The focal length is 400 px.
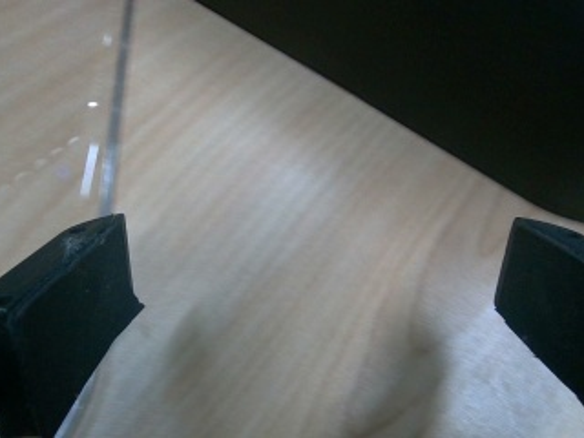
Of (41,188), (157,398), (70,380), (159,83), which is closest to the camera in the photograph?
(70,380)

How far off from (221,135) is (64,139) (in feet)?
0.191

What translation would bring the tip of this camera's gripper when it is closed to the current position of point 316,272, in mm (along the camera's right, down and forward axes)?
(2, 10, 9)

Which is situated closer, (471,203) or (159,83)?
(471,203)

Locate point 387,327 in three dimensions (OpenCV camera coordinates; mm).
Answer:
(28, 31, 115)

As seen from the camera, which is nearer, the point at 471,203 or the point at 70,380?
the point at 70,380

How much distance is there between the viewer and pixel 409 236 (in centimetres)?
12.9

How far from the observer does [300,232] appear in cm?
12.8

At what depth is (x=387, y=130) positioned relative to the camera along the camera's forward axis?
0.487 ft

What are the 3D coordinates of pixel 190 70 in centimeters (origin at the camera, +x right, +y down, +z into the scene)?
(-4.2, -6.1, 16.0)

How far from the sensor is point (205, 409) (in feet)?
0.338

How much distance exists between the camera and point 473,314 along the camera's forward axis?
118mm

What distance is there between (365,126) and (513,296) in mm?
83

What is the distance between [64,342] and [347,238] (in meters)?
0.086

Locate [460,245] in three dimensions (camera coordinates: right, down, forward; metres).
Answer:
(0.054, 0.008, 0.128)

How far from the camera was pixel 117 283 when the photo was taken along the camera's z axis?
0.079m

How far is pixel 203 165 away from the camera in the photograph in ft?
0.456

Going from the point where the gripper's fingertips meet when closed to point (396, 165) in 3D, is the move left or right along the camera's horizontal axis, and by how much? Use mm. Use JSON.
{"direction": "right", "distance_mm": 31}

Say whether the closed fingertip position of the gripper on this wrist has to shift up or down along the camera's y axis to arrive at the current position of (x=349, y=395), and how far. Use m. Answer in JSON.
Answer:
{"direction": "down", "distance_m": 0.041}

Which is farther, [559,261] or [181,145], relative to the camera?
[181,145]

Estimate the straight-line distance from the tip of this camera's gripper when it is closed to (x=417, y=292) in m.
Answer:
0.036

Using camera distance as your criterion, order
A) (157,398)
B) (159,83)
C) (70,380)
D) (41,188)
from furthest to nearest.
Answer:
(159,83), (41,188), (157,398), (70,380)

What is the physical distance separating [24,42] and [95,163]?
78 mm

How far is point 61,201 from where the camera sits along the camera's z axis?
130mm

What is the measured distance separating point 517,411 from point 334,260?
0.062 metres

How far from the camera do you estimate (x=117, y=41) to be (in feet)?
0.549

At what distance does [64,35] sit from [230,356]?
0.156 meters
